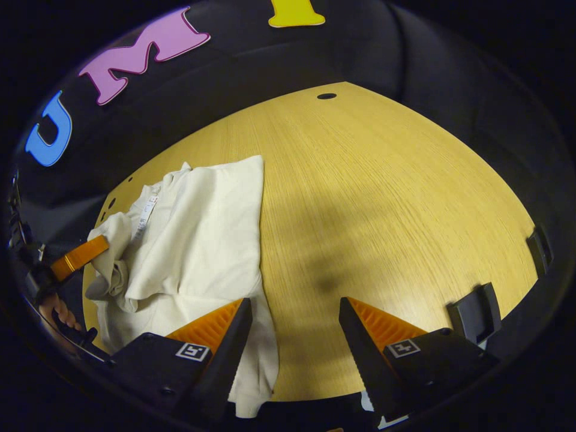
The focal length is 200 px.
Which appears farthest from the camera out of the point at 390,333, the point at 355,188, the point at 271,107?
the point at 271,107

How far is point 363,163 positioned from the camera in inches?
10.28

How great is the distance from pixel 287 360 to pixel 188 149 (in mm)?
608

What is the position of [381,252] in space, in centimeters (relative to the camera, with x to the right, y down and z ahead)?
(10.0, 4.4, 18.4)

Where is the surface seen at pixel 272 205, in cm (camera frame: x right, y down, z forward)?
(-2.2, -1.7, 26.6)

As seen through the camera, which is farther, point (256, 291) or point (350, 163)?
point (350, 163)

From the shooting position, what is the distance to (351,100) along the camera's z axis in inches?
15.64

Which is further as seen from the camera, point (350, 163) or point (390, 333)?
point (350, 163)

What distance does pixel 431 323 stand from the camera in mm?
122

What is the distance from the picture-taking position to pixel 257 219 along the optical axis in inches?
9.73

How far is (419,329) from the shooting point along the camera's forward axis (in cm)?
7.5

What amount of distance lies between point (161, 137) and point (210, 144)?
0.920 ft

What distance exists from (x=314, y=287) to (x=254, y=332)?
0.085 metres

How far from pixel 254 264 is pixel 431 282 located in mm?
196

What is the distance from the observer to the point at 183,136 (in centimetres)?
56.4

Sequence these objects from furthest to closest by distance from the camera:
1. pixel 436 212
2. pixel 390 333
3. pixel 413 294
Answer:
pixel 436 212 → pixel 413 294 → pixel 390 333

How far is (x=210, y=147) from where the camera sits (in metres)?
0.448

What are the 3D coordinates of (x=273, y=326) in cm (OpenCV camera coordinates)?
(-1.5, 13.1, 17.0)

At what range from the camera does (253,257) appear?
8.27 inches

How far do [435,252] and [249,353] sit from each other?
0.235 meters

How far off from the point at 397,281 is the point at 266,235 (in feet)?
0.543

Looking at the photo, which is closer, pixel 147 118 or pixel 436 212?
pixel 436 212

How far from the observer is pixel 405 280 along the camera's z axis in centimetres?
16.0
